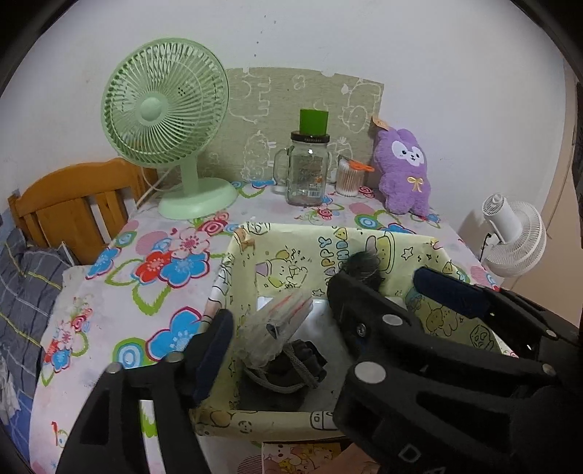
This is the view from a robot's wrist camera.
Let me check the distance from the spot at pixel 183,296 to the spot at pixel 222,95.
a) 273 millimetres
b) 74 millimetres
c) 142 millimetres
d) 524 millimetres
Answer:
a
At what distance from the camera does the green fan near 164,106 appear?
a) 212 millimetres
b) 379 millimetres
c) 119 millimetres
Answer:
a
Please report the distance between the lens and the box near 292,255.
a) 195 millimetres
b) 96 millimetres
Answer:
a
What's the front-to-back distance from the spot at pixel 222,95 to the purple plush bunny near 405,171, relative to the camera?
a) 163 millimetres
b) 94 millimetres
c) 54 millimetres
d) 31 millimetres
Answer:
a
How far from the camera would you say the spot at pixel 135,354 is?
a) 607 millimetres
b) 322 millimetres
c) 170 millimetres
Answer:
c
